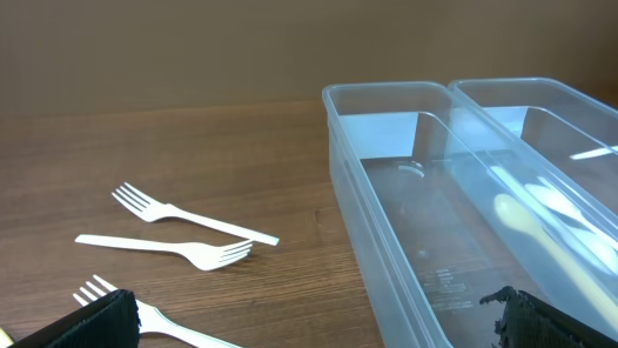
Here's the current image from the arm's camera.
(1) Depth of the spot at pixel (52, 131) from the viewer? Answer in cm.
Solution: Around 52.5 centimeters
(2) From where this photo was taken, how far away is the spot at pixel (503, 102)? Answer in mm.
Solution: Around 419 millimeters
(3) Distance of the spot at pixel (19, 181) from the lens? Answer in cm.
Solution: Around 42.7 centimeters
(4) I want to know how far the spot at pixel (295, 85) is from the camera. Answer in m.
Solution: Around 0.597 meters
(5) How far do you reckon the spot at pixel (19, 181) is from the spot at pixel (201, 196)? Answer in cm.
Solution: Around 20.9 centimeters
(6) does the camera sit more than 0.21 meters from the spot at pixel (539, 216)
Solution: Yes
